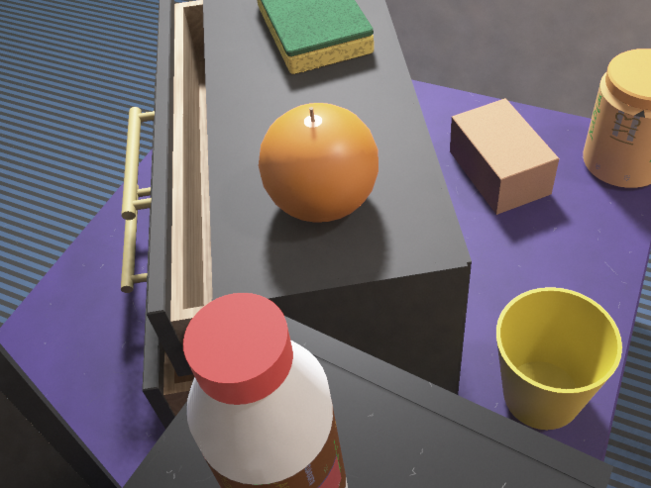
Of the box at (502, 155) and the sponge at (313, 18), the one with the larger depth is the box.
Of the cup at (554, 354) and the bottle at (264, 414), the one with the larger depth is the cup.
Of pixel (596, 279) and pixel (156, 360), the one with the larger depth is pixel (596, 279).
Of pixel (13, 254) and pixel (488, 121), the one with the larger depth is pixel (13, 254).
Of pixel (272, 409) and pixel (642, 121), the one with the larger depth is pixel (642, 121).
